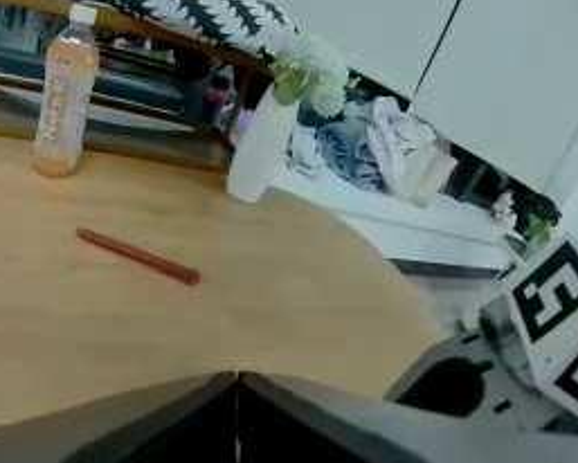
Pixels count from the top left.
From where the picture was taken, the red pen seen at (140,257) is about thirty-four centimetres away.
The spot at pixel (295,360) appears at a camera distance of thirty-three centimetres.
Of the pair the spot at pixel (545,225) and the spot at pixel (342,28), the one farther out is the spot at pixel (545,225).
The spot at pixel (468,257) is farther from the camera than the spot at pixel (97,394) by one hundred eighty-two centimetres.
